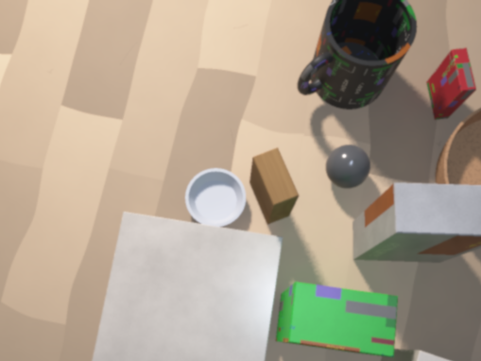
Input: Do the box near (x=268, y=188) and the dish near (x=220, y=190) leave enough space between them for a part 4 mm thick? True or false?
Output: True.
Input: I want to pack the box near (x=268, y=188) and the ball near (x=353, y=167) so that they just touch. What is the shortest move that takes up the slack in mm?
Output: 44
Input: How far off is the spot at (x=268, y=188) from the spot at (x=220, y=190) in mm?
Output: 82
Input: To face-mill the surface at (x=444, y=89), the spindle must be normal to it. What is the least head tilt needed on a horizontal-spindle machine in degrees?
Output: 0
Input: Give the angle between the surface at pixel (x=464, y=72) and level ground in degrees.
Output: 0
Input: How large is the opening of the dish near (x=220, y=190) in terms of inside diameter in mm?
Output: 50
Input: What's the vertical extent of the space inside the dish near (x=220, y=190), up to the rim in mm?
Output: 11
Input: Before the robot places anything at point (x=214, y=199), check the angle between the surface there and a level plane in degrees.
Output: 0
